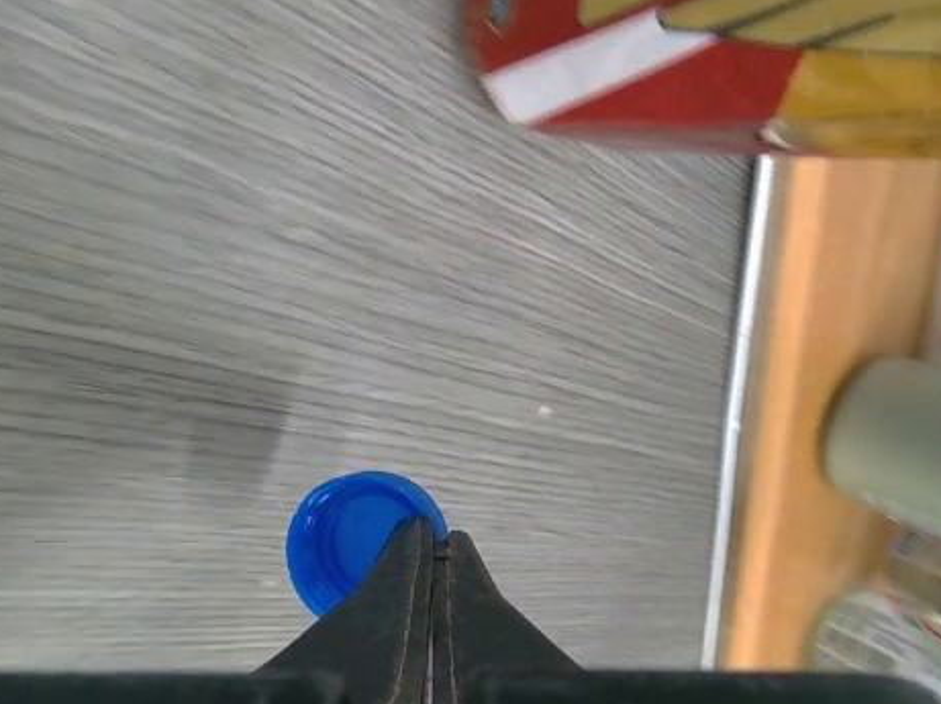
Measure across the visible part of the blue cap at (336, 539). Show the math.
True size ~ 2.8 cm
Edge pixels: (290, 570), (418, 487)
Size in pixels = sqrt((418 - 290)**2 + (570 - 487)**2) = 153 px
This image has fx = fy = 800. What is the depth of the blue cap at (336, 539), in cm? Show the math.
Depth = focal length * true size / size in pixels = 800 * 2.8 / 153 = 14.6 cm
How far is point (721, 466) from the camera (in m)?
0.301
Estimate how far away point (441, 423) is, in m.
0.208
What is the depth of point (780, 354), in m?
0.277
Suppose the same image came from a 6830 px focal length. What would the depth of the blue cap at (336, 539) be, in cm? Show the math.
Depth = focal length * true size / size in pixels = 6830 * 2.8 / 153 = 125.0 cm
